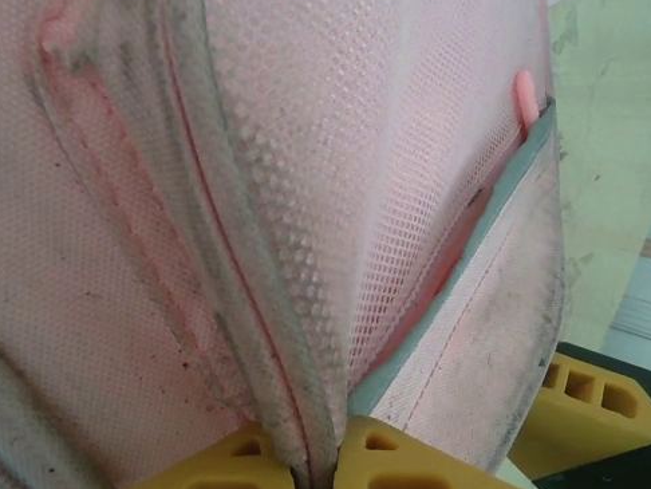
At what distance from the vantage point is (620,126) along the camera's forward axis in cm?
52.4

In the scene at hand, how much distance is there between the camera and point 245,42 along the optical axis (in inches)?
2.53

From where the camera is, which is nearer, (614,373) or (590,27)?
(614,373)

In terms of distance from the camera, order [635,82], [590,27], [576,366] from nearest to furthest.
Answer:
[576,366] → [590,27] → [635,82]

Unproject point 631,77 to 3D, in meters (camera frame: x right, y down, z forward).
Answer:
(0.295, -0.161, 0.511)

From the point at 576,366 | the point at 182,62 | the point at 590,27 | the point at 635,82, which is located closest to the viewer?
the point at 182,62

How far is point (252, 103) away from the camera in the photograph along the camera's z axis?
6.6 centimetres

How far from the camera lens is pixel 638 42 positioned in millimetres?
503

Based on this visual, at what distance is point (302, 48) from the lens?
70 millimetres

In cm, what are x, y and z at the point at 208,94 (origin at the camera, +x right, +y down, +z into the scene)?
(-1.4, -1.8, 6.2)

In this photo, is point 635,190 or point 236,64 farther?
point 635,190

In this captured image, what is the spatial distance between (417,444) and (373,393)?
0.014 metres

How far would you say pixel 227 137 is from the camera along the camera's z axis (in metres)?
0.064

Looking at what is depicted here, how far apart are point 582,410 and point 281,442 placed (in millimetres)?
124

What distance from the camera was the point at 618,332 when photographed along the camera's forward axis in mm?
705

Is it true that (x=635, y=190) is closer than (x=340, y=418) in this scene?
No

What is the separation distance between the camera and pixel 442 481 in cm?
6.9

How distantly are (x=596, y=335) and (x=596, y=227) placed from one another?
165mm

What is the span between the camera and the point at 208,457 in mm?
77

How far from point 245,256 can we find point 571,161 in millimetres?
466

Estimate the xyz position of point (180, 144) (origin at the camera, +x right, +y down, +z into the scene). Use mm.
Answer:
(-18, -12, 64)

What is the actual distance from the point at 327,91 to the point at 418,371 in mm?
57

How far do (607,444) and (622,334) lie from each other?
2.037 ft
